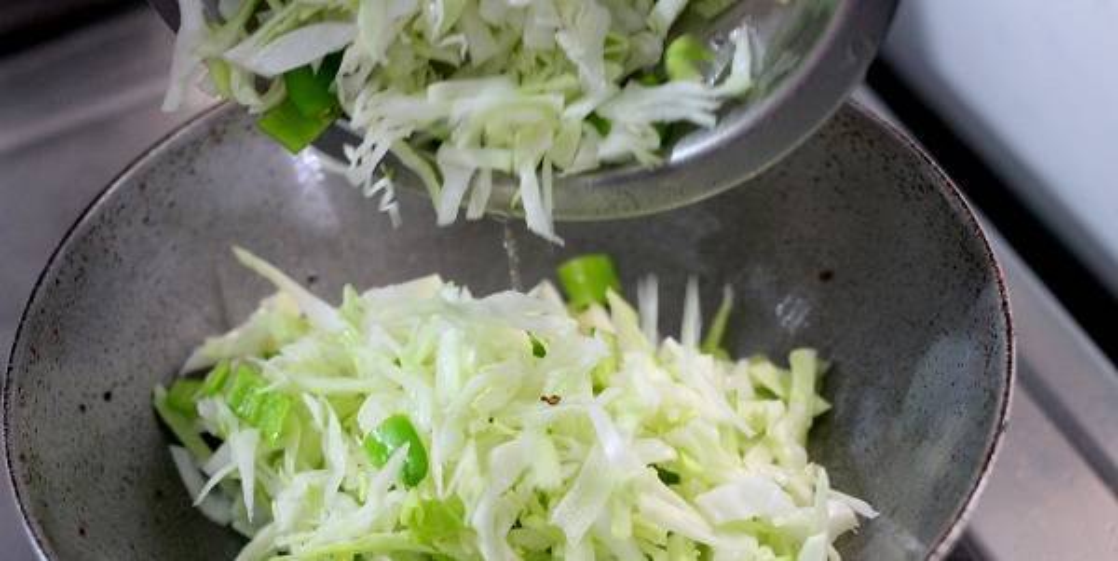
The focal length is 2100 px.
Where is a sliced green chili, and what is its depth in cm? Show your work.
Location: (395, 440)
Edges: (379, 425), (423, 476)
Size in the image = √((423 - 379)² + (476 - 425)²) = 67 px
Real size ≈ 2.1 cm
Distance = focal length · real size / size in the image = 2100 · 2.1 / 67 = 65.8 cm
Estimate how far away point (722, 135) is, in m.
0.614
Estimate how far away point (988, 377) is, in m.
0.641
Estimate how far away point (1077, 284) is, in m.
0.771
